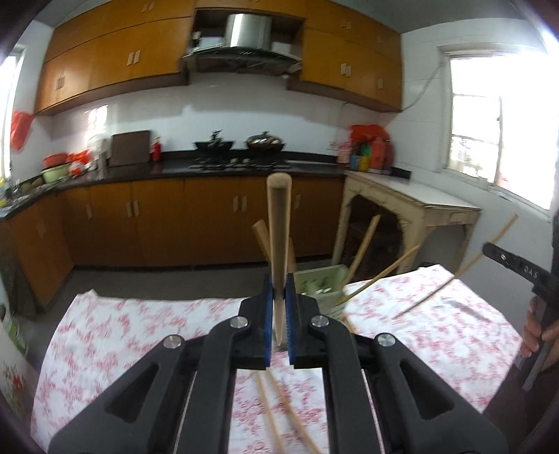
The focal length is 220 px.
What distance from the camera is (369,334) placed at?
15.68 inches

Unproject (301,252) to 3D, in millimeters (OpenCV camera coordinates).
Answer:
(186, 205, 1760)

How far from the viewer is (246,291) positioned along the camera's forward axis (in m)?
1.416

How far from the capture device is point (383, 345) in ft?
0.202

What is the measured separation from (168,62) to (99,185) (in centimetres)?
100.5

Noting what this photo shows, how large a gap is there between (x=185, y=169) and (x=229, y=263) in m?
0.773

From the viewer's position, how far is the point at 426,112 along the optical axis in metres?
1.411

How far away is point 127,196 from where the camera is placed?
117.9 centimetres

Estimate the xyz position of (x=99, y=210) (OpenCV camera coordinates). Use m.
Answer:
(-1.285, -0.122, 1.135)

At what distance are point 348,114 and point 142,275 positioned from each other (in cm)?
243.6

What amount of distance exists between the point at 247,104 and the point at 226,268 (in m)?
1.432

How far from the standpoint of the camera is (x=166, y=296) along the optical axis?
1.249 metres

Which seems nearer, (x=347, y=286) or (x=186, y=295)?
(x=347, y=286)

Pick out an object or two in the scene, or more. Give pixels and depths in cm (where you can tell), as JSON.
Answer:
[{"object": "pale green perforated holder", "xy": [320, 283], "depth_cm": 38.7}, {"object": "wooden chopstick", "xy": [278, 224]}]

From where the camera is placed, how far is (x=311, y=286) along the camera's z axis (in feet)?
1.241

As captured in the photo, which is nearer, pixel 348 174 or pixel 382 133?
pixel 348 174

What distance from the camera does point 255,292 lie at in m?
1.416
